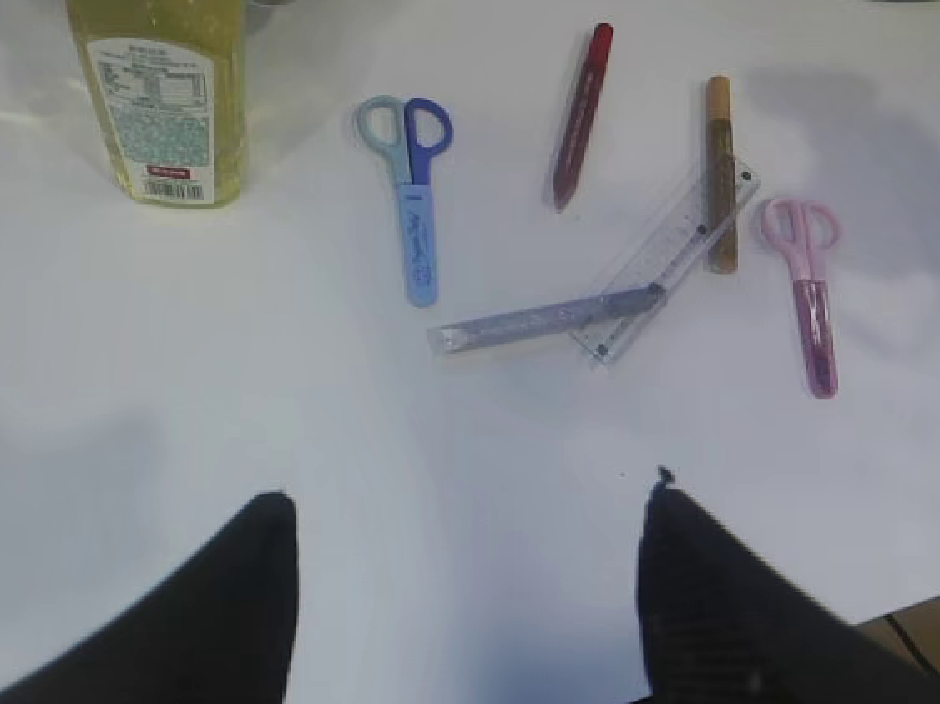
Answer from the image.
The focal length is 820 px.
1. If the true camera distance of the scissors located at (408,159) were mistakenly recorded as the distance of the bottle located at (156,22), would the recorded value for the bottle located at (156,22) be too high or too low?
Too high.
2. Would the scissors need a longer hook than the bottle located at (156,22) to pull it in to the camera?
Yes.
3. If a scanner bar swept this photo starting at its right side, which would it pass over later, the bottle located at (156,22) or the scissors?
The bottle.
4. Suppose the bottle located at (156,22) is to be moved into the scissors's column of the photo. Is the needed shift toward the left?
No.
5. If the photo is revealed on screen with an upward wipe, which of the scissors or the bottle located at (156,22) shows up first?
The scissors.
